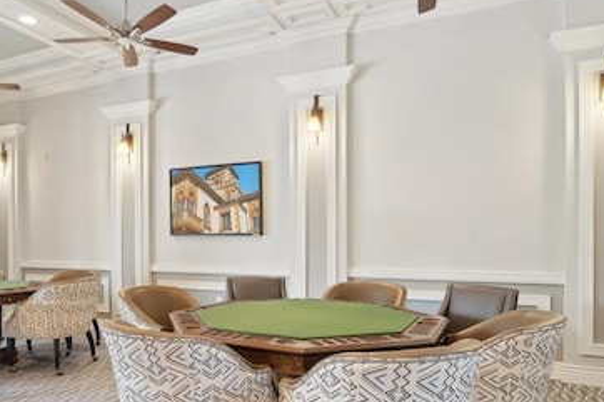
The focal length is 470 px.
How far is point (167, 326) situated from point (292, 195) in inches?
90.3

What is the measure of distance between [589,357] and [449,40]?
3058 mm

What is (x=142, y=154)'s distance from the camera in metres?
5.79

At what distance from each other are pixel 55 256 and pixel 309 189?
396 centimetres

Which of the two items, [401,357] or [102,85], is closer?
[401,357]

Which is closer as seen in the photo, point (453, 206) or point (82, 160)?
point (453, 206)

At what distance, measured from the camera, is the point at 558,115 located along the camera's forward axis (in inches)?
174

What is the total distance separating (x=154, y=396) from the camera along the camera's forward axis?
5.68 feet

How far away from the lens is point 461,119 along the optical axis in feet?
15.3

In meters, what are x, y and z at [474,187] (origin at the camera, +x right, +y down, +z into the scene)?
(1.56, -0.09, 4.58)

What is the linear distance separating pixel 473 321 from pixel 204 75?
4.04 meters

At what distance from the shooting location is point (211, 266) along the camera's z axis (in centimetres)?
543

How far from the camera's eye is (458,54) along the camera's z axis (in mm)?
4740

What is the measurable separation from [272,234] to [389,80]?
1.96m

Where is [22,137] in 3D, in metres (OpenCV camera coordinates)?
(-4.12, -0.92, 6.68)

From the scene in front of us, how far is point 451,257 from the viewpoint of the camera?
15.1ft

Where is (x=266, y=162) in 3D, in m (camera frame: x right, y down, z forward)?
(-0.42, -0.40, 5.31)

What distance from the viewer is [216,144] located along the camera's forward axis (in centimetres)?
555

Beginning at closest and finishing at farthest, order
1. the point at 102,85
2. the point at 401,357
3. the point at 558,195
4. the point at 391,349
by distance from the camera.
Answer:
the point at 401,357 → the point at 391,349 → the point at 558,195 → the point at 102,85

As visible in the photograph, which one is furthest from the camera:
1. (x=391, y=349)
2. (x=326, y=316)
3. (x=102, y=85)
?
(x=102, y=85)

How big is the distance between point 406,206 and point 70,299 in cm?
333

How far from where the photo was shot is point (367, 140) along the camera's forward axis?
4940 mm

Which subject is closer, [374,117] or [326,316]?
[326,316]
